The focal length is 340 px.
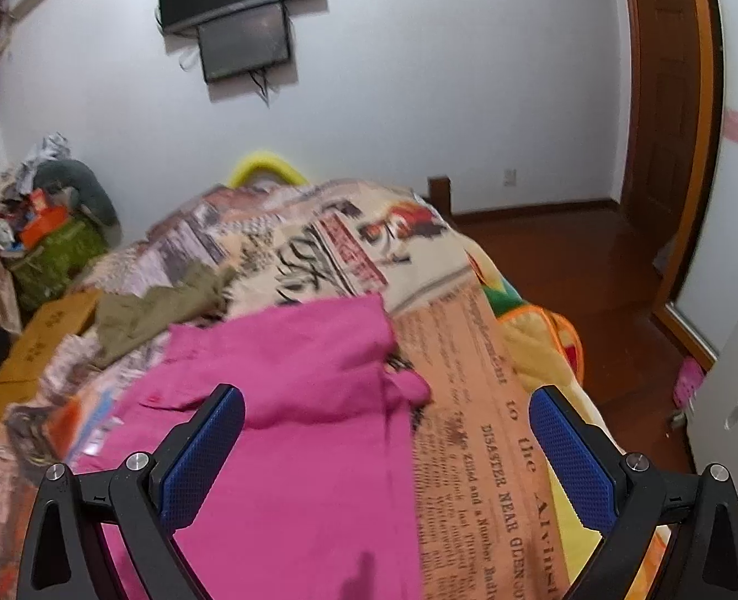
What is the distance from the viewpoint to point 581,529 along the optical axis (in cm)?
19.8

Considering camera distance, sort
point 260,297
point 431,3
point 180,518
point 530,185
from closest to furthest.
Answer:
point 180,518, point 260,297, point 431,3, point 530,185

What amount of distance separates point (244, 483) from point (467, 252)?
42.7cm

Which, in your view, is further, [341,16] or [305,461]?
[341,16]

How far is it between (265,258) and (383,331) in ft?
1.205

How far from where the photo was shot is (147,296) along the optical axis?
57.3 cm

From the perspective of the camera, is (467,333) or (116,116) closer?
(467,333)

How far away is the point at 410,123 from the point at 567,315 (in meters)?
1.113

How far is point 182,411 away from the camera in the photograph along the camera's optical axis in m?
0.316

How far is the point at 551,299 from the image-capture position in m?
1.255

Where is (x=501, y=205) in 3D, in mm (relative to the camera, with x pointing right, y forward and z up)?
(753, 1795, 538)

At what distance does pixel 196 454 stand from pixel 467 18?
1814 millimetres

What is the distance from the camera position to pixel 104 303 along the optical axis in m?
0.549

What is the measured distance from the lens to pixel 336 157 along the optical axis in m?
1.515

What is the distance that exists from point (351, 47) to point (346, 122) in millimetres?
369

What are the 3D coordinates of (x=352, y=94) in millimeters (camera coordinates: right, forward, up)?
(-82, 1349, 929)

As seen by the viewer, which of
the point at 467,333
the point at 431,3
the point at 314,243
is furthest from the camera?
the point at 431,3

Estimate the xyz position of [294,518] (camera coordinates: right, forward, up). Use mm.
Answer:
(-58, 215, -164)

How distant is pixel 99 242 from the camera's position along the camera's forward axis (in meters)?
1.420

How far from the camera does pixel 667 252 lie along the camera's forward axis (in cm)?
114.1

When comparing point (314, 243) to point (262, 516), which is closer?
point (262, 516)

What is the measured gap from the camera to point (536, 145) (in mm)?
1585

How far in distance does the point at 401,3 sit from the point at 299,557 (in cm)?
177.6
